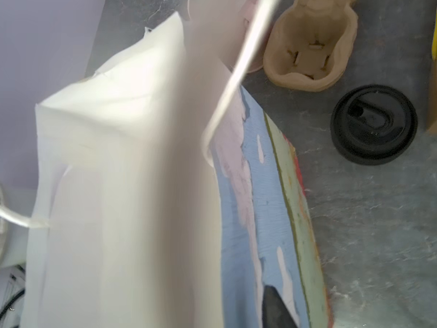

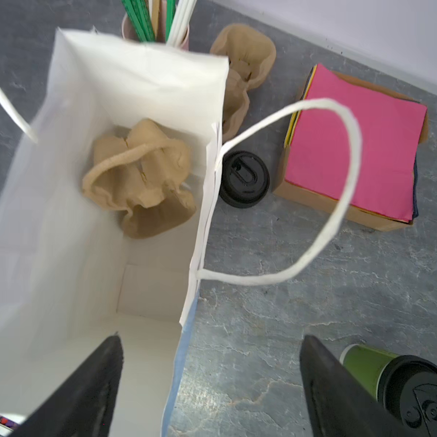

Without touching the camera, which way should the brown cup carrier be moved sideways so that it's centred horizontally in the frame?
right

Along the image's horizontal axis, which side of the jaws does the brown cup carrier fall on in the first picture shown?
right

